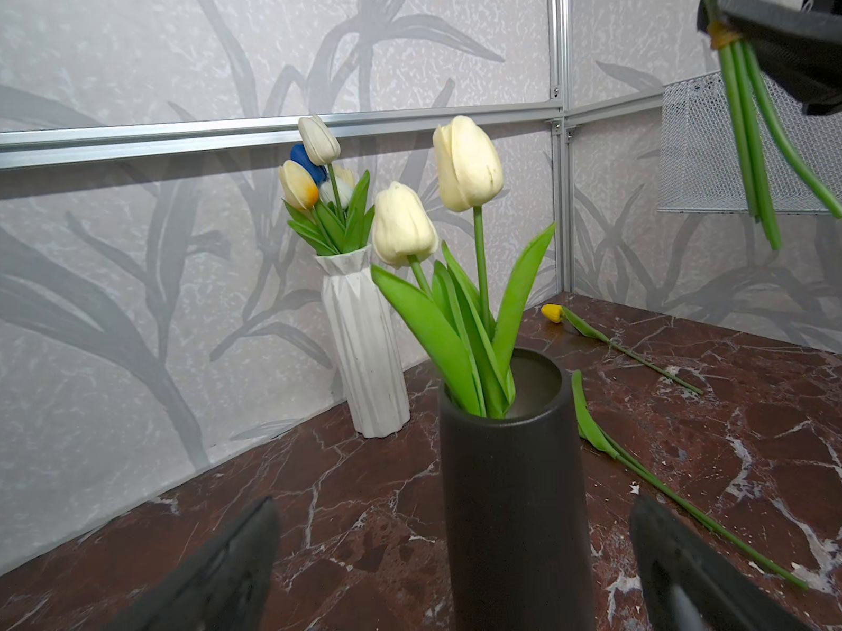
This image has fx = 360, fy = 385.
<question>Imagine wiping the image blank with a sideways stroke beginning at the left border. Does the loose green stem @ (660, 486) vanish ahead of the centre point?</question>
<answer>no</answer>
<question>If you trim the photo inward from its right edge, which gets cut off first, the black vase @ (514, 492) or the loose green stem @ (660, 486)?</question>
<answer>the loose green stem</answer>
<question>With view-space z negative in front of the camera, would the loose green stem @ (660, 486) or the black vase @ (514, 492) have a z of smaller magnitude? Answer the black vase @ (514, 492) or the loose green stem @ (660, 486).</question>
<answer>the black vase</answer>
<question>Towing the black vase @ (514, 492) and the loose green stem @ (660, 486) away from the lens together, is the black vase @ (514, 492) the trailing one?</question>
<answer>yes</answer>
